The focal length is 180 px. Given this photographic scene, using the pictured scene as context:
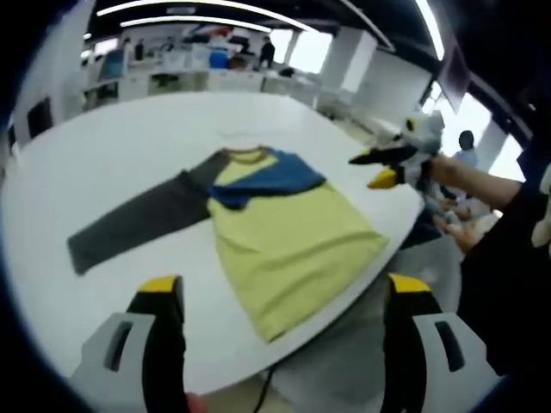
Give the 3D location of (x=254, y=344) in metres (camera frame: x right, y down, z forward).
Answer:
(-0.038, 0.193, 0.190)

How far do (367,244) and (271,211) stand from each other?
232 mm

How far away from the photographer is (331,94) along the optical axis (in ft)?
9.88

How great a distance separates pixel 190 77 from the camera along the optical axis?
3254 millimetres

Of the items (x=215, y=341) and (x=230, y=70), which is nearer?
(x=215, y=341)

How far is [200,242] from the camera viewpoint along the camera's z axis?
0.910ft

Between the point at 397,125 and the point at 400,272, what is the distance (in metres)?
4.71

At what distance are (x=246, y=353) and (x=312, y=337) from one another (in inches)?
3.94

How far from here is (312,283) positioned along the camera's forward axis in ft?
0.93

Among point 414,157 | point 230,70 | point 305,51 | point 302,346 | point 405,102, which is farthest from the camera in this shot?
point 305,51

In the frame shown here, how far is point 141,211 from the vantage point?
27.0 centimetres

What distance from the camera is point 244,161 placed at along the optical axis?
465 millimetres

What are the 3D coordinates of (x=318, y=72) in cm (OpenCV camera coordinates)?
(94.3, -333.1, 380.0)

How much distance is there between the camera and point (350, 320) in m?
0.25

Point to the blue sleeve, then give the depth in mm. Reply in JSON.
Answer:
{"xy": [271, 176], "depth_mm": 455}

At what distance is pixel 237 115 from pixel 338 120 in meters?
3.18

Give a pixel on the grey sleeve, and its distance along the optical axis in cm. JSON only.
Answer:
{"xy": [129, 228], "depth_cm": 23.8}

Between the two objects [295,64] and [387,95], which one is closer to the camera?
[387,95]

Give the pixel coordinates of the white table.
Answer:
(103, 146)

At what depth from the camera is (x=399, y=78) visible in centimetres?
310.8
